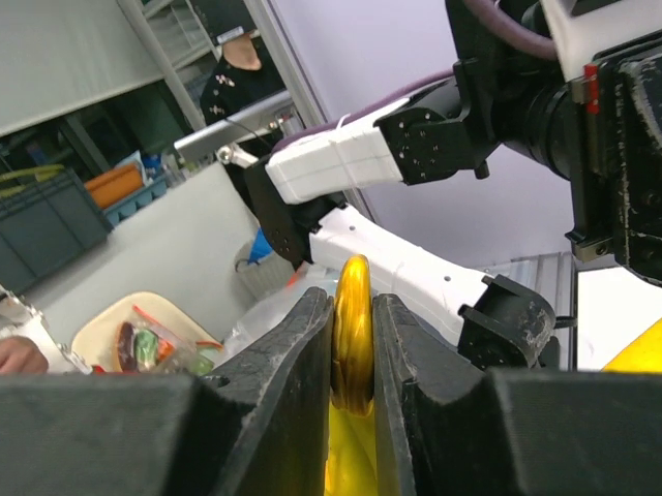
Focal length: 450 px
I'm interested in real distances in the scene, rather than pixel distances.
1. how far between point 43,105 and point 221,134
approx 202.8 cm
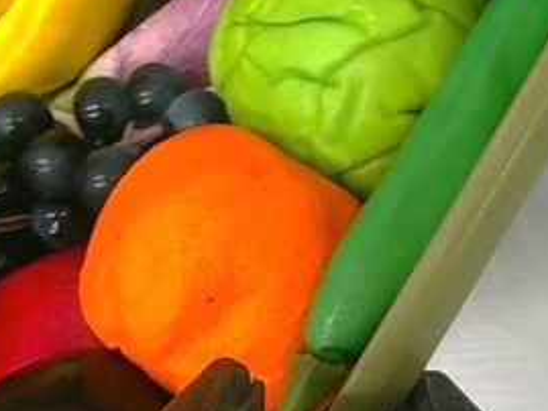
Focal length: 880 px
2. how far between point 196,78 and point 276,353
approx 8.1 cm
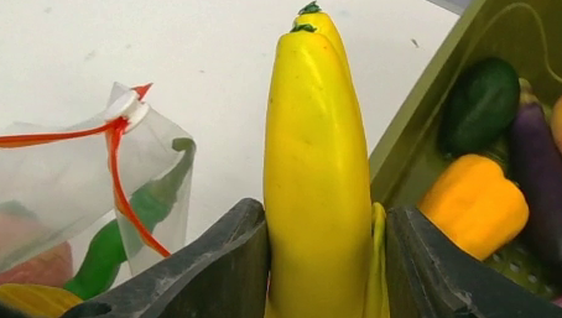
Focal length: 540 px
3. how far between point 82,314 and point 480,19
approx 36.6 cm
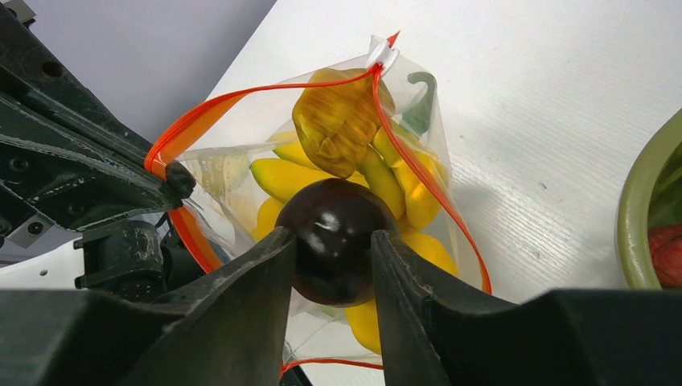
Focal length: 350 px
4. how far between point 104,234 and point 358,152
approx 35.0 cm
